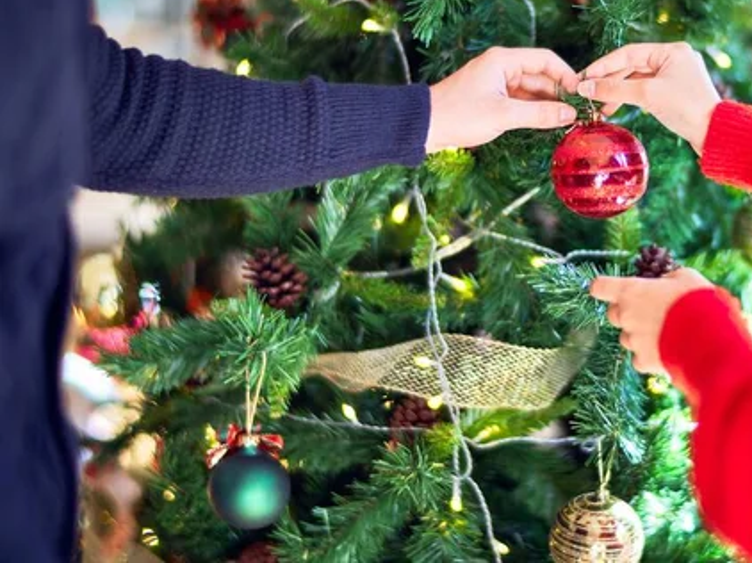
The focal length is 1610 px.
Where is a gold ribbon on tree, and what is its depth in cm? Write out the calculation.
Location: (462, 369)
Edge pixels: (309, 369), (572, 376)
Apparent span = √((572 − 309)² + (376 − 369)²) = 263 px
Real span ≈ 24.0 cm
Distance = focal length × real span / apparent span = 1610 × 24.0 / 263 = 146.9 cm
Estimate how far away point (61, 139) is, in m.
1.066
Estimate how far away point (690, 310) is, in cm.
119.1
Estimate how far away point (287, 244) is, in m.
1.534
